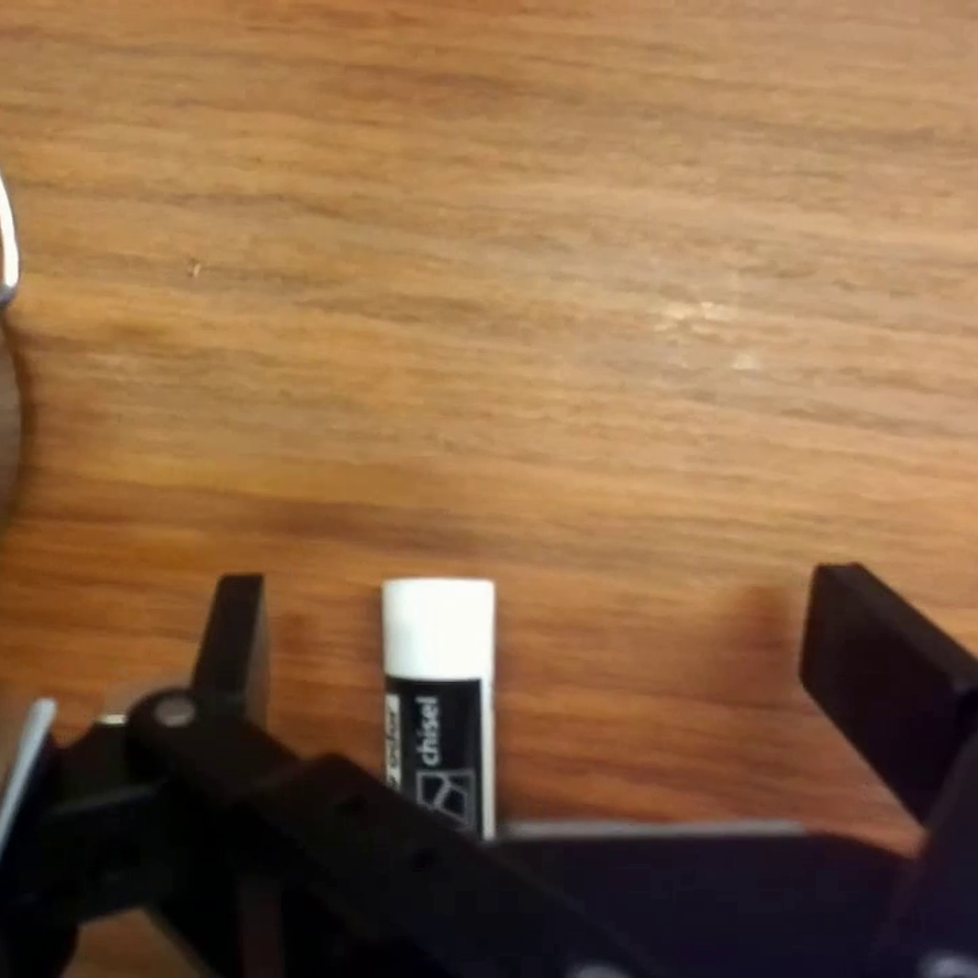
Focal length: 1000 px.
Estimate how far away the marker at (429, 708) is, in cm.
17.3
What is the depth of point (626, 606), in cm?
18.1
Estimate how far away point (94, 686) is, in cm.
18.8
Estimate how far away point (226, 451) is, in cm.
18.7
